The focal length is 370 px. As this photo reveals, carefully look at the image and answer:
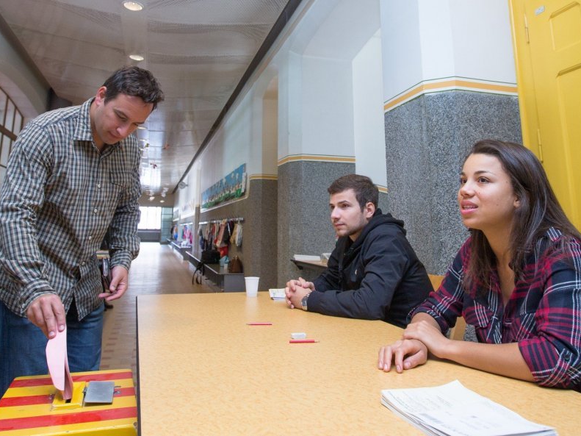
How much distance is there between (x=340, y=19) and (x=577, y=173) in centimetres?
274

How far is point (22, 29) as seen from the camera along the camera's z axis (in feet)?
14.5

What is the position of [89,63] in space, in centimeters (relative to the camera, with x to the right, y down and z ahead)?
(-293, -225, 526)

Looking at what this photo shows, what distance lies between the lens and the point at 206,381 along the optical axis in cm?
76

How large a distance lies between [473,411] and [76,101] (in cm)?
809

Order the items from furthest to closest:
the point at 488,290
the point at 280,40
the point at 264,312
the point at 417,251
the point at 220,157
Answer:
1. the point at 220,157
2. the point at 280,40
3. the point at 417,251
4. the point at 264,312
5. the point at 488,290

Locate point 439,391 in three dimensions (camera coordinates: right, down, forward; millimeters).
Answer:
(287, 335, 721)

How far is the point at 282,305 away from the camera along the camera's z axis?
64.1 inches

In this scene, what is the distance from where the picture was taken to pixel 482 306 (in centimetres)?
105

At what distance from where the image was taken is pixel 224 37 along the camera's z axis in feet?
15.2

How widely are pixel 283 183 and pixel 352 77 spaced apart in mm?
1549

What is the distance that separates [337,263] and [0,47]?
518 centimetres

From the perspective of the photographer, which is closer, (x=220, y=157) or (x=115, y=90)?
(x=115, y=90)

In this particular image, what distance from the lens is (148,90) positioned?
1.24 meters

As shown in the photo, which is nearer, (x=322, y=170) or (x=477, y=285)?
(x=477, y=285)

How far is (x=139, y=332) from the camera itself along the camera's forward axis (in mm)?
1126

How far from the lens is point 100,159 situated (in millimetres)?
1307

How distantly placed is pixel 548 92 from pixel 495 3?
66 cm

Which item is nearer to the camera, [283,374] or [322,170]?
[283,374]

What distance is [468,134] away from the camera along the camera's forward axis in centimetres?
209

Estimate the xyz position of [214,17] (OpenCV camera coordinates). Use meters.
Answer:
(-0.87, -2.27, 4.13)

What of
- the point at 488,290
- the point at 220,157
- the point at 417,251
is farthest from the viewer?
the point at 220,157

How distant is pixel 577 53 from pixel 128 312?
4.96 meters
